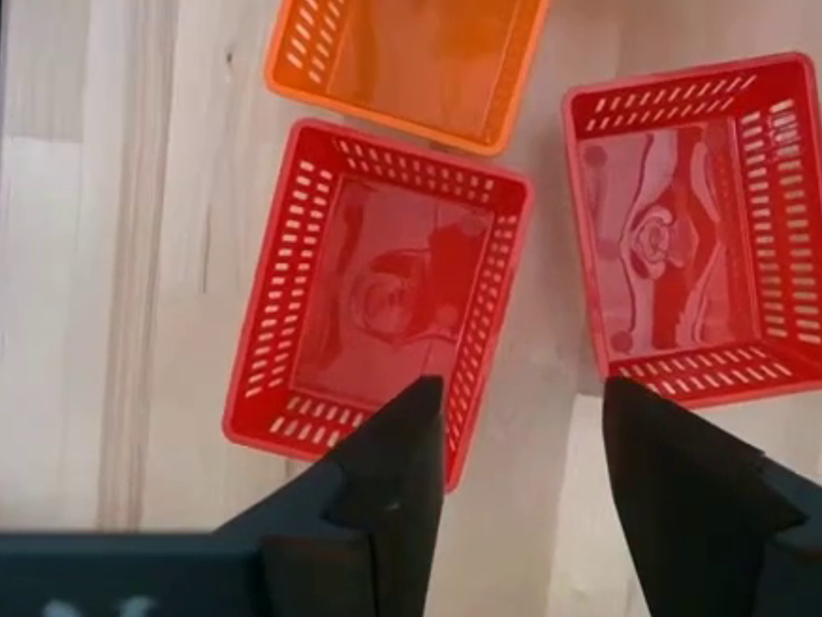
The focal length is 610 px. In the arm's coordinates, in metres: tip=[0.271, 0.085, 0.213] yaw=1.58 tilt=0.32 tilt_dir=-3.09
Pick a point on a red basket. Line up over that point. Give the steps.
Red basket: pixel (696, 142)
Where the gripper would land: (488, 328)
Gap right in the picture ≈ 0.114 m
Gap up in the picture ≈ 0.095 m
Picture right, in the arm's axes = (cos(yaw), sin(yaw)) = (cos(1.58), sin(1.58)) = (-0.009, 1.000)
Picture up, in the arm's axes = (-sin(yaw), cos(yaw)) = (-1.000, -0.009)
Move = gap right × picture right + gap up × picture up = 0.114 × (-0.009, 1.000) + 0.095 × (-1.000, -0.009) = (-0.096, 0.113) m
New position = tip + move = (0.271, 0.085) + (-0.096, 0.113) = (0.175, 0.198) m
Distance to move = √((-0.096)² + 0.113²) = 0.148 m
Lined up before moving (within 0.02 m)? 0.148 ≥ 0.02, so no
